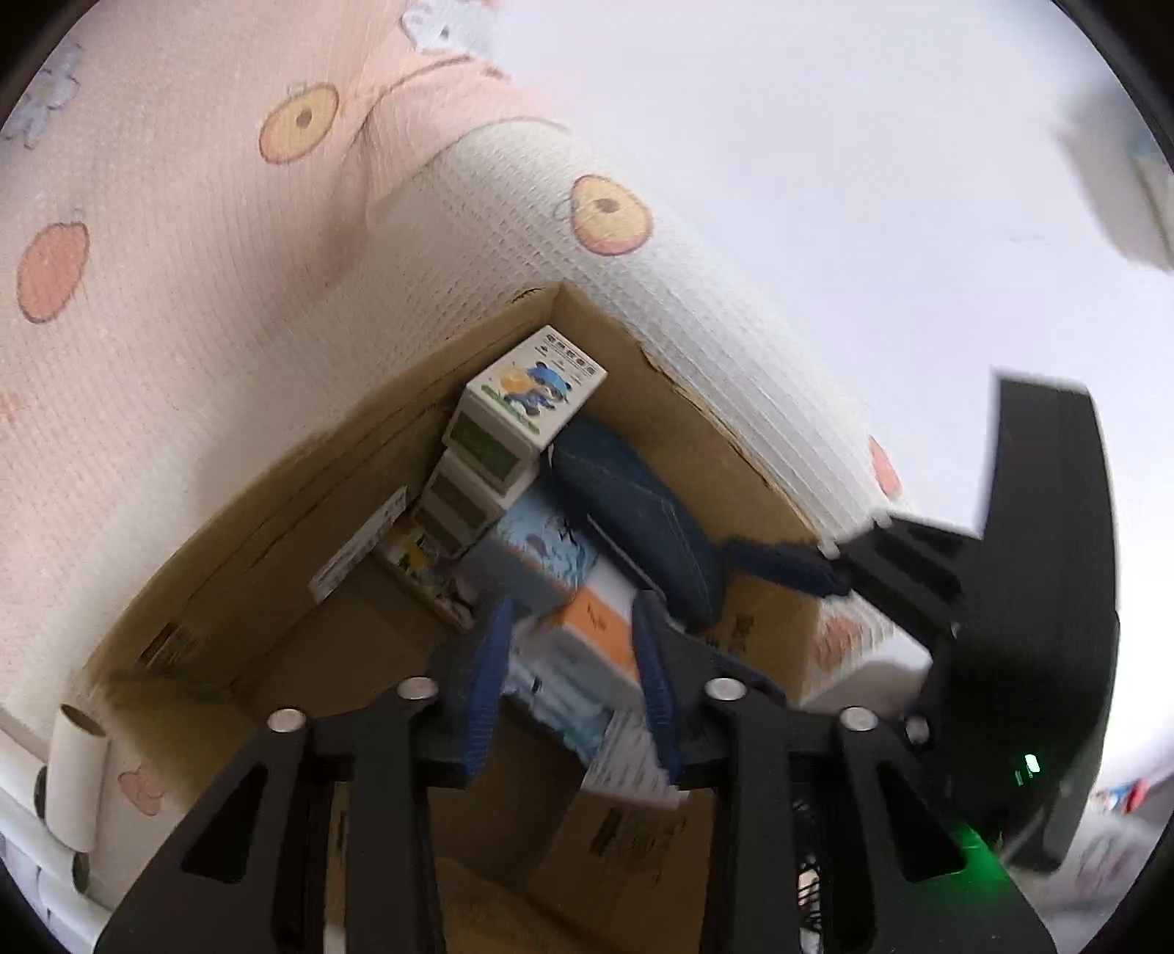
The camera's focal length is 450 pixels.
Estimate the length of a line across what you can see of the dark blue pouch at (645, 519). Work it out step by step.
Real size ≈ 5.3 cm
Endpoints: (609, 556), (672, 493)
Apparent size = sqrt((672 - 609)^2 + (556 - 493)^2) = 89 px
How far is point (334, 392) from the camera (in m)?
0.32
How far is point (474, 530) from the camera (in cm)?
25.1
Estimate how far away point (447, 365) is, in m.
0.19
